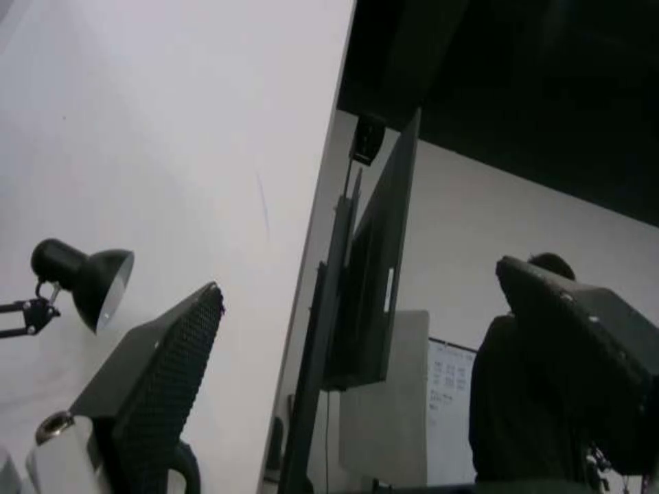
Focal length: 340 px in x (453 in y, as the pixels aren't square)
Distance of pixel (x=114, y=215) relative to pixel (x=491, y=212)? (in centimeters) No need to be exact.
306 centimeters
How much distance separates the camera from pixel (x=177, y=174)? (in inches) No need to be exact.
32 inches
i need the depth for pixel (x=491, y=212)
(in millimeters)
3083 millimeters
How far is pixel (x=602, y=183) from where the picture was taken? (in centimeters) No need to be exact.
323 centimeters
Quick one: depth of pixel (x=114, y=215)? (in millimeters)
772 millimeters
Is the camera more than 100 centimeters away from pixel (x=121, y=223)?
no
